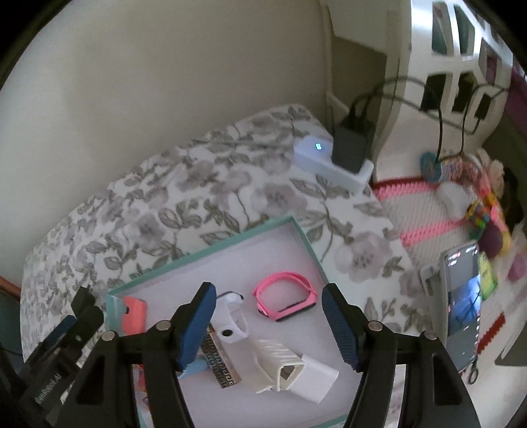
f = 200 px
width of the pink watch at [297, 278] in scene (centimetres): 6.0
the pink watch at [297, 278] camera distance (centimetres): 20.9
